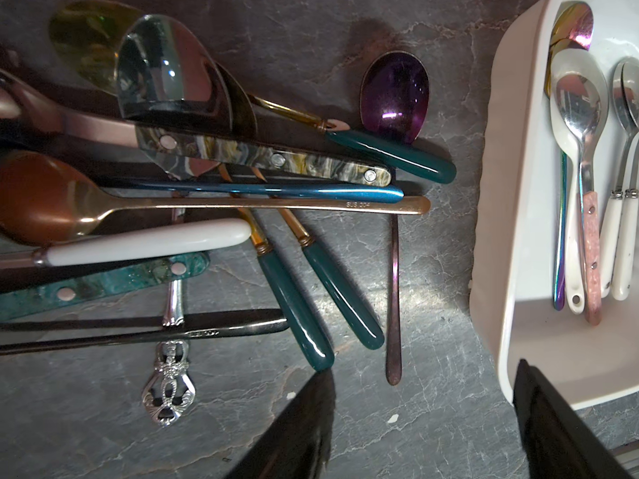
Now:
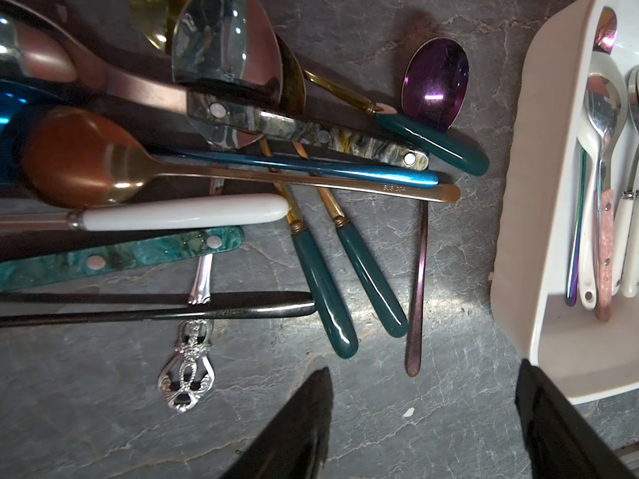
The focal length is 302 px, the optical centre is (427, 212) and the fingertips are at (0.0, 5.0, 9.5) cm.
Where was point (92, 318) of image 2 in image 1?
[71, 344]
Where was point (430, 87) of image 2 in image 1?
[386, 102]
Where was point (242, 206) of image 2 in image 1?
[202, 233]
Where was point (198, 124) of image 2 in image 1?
[153, 156]
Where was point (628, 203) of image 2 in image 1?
[616, 203]
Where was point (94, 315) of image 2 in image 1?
[73, 341]
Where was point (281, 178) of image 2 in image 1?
[241, 203]
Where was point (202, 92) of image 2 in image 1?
[150, 126]
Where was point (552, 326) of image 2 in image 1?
[540, 331]
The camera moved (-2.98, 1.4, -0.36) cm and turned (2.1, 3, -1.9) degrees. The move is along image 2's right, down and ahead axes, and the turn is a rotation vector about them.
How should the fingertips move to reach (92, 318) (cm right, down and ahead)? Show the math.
Same point in image 1: (71, 344)
Lens distortion: small
With the camera's turn undone = (71, 344) rotated by (-2.1, -3, 1.9) degrees = (19, 354)
Shift in x = 19 - 92 = -73 px
Pixels from centre = 19 - 427 = -408 px
Depth = (focal length · move right - pixels from centre · move ahead) / shift = (302 · (-2.98) - (-408) · (-0.36)) / (-73) = (-899.96 - 146.88) / (-73) = -1046.84 / (-73) = 14.3 cm
Right of the camera ≈ -15.9 cm
Down from the camera ≈ 4.8 cm
From the fingertips = (right, down, depth) - fingertips = (-15.9, 4.8, 14.3) - (0.0, 5.0, 9.5) = (-15.9, -0.2, 4.8) cm
Between the fingers? no
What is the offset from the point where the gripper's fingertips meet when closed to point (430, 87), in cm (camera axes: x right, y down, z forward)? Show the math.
Same point in image 1: (386, 102)
Lens distortion: small
With the camera's turn undone = (386, 102) rotated by (-2.1, -3, 1.9) degrees = (374, 112)
Shift in x = 374 - 430 = -56 px
Pixels from centre = 374 - 427 = -53 px
Depth = (focal length · move right - pixels from centre · move ahead) / shift = (302 · (-2.98) - (-53) · (-0.36)) / (-56) = (-899.96 - 19.08) / (-56) = -919.04 / (-56) = 16.4 cm
Right of the camera ≈ 0.2 cm
Down from the camera ≈ -6.4 cm
From the fingertips = (right, down, depth) - fingertips = (0.2, -6.4, 16.4) - (0.0, 5.0, 9.5) = (0.2, -11.4, 6.9) cm
Between the fingers? no
